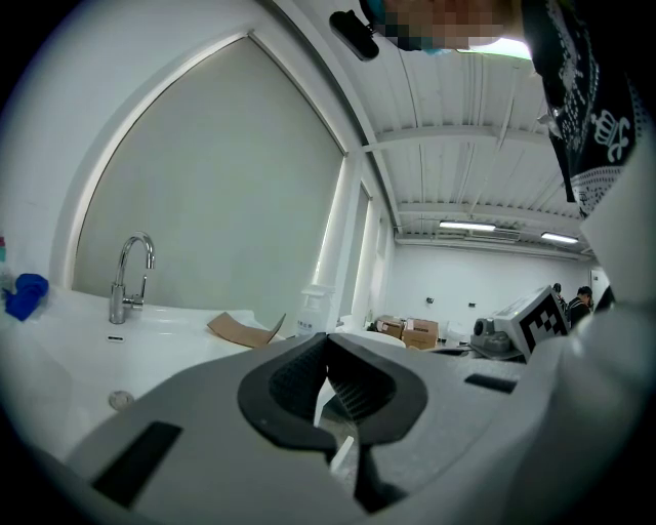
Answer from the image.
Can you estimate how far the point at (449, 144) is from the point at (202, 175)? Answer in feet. 8.7 ft
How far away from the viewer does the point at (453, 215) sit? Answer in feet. 9.1 ft
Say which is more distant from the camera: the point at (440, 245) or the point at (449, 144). the point at (440, 245)
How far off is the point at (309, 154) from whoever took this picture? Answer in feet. 4.0 ft
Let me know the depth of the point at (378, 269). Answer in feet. 10.7 ft
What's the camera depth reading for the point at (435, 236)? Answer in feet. 12.4 ft
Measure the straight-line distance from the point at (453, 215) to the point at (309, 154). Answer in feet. 10.9 ft
